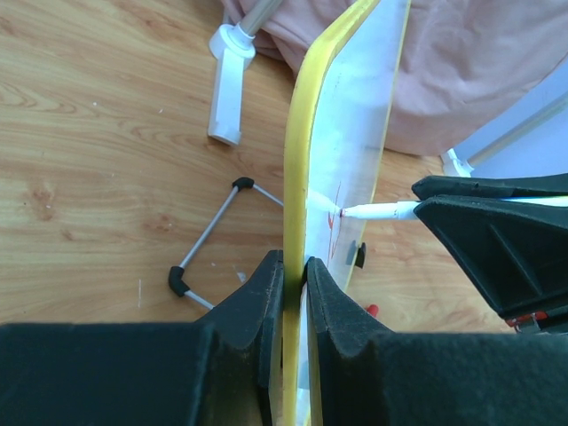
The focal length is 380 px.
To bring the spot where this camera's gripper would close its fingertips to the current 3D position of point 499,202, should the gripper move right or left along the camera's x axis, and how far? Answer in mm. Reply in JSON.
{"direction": "right", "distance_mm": 98}

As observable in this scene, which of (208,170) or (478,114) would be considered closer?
(208,170)

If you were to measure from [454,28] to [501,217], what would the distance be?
1.263 feet

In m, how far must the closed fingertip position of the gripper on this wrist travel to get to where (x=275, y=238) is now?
0.26

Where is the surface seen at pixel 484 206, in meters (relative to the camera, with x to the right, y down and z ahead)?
(0.094, -0.003, 0.176)

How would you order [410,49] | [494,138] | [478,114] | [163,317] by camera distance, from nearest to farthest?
1. [163,317]
2. [410,49]
3. [478,114]
4. [494,138]

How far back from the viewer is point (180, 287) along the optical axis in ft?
1.00

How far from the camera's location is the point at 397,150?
66.5cm

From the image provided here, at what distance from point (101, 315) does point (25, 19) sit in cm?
28.8

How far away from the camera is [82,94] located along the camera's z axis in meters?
0.35

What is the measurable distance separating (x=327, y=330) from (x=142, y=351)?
4.8 centimetres

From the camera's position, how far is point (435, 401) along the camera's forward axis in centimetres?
3.0

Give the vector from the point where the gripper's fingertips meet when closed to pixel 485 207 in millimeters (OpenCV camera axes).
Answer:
(90, -23, 27)

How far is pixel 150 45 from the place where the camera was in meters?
0.44

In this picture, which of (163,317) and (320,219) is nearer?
(320,219)

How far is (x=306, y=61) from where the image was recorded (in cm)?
9.6

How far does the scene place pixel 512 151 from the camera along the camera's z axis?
2.689 feet

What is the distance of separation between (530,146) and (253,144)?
0.65 metres

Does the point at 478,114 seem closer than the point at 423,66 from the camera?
No

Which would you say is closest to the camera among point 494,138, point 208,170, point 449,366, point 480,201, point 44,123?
point 449,366

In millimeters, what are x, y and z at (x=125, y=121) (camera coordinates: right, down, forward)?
(-150, -87, 367)

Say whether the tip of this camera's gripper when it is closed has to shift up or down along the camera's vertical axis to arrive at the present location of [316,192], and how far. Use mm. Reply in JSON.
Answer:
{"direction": "up", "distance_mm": 27}

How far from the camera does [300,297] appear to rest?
0.422 ft

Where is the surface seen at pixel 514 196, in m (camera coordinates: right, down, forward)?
(0.116, -0.008, 0.188)

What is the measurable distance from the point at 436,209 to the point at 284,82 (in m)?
0.45

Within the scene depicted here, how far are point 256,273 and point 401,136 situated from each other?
53.5cm

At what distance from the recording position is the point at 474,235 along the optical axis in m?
0.19
